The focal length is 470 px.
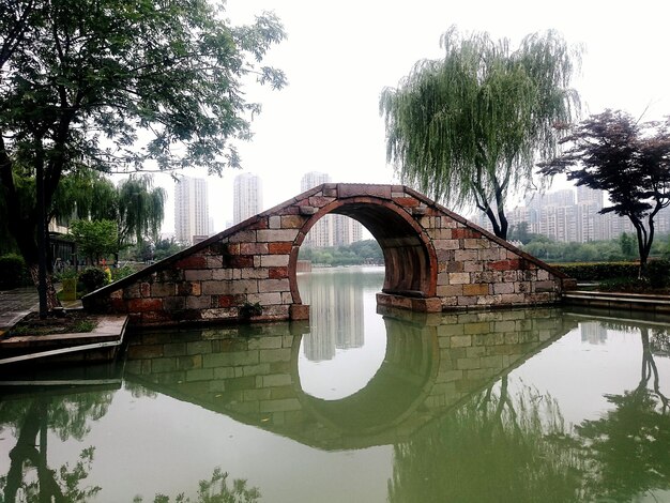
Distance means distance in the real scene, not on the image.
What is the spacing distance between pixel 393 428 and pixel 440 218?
775cm

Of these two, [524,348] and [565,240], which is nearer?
[524,348]

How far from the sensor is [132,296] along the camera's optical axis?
9117 mm

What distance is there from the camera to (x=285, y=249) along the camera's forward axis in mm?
10016

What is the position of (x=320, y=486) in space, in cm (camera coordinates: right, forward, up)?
(-9, 284, -141)

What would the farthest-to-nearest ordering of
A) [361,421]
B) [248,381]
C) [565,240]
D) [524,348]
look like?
1. [565,240]
2. [524,348]
3. [248,381]
4. [361,421]

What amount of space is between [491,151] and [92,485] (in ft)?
41.1

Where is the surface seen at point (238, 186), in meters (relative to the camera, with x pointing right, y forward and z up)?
(-10.49, 51.28, 7.01)

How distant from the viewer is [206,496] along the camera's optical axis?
2.74 m

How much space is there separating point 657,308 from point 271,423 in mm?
9533

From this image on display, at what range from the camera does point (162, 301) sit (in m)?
9.33

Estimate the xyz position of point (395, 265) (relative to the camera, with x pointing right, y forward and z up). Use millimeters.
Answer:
(1639, 12836, -392)

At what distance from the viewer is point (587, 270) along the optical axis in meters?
15.7

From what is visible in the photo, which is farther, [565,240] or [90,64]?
[565,240]

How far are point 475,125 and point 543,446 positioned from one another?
449 inches

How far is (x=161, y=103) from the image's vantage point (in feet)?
27.4

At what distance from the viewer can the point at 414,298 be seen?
11406mm

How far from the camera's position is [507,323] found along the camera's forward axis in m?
9.25

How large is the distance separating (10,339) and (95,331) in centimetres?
101

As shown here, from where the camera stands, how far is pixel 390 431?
3783 mm

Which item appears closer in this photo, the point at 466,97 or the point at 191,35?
the point at 191,35

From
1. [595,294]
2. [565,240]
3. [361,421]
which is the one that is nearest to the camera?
[361,421]

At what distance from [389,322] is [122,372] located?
5669 mm
